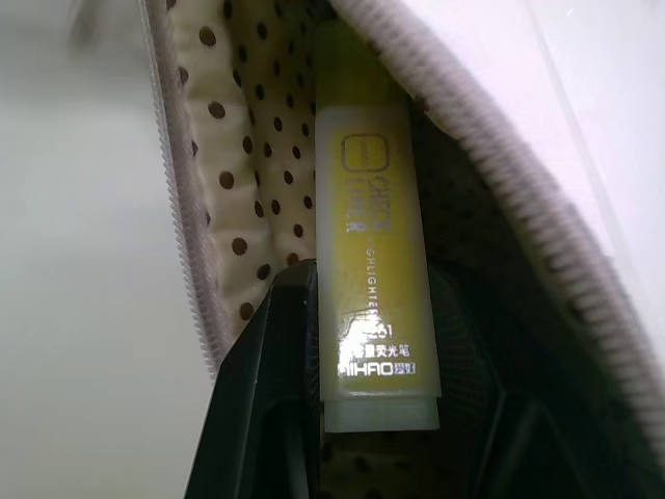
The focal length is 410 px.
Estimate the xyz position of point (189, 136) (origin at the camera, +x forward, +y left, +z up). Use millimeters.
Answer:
(81, 27, 22)

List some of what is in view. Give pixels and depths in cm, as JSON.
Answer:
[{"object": "highlighter", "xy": [369, 240], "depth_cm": 8.4}]

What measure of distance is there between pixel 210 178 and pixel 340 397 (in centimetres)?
4.9

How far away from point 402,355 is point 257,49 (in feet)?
0.240

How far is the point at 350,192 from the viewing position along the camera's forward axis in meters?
0.087

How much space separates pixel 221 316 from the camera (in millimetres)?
82

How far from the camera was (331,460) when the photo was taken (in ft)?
0.270

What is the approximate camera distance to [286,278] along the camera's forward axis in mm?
83

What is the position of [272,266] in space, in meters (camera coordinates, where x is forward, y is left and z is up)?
(0.091, 0.012, -0.004)

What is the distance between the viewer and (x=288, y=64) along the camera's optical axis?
0.099 m

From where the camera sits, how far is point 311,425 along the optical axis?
0.200 feet

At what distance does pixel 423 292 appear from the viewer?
8.0cm

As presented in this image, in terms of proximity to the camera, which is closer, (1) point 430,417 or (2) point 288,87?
(1) point 430,417

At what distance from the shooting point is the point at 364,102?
0.306ft

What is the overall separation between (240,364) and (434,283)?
1.62 inches

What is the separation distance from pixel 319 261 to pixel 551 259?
0.042 metres
